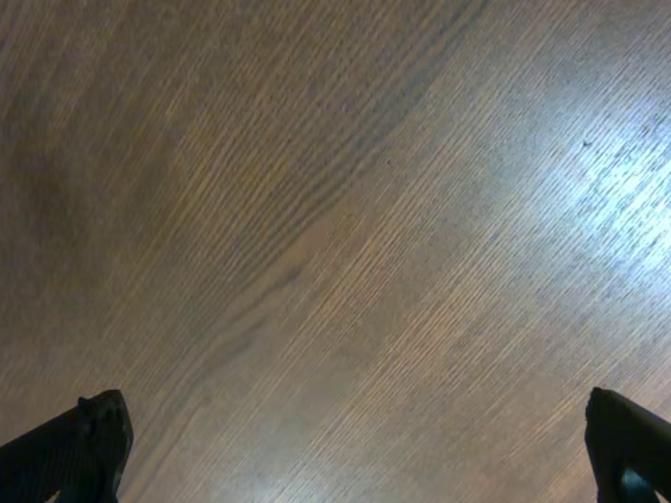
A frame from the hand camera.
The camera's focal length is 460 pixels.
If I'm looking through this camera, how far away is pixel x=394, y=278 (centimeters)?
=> 24.5 cm.
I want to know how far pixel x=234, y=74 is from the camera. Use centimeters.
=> 21.3 cm.
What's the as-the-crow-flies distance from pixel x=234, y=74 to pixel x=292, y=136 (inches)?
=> 1.5 in.
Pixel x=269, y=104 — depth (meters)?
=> 0.217 m.
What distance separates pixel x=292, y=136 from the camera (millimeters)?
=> 222 mm.
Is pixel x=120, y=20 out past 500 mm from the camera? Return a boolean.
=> False
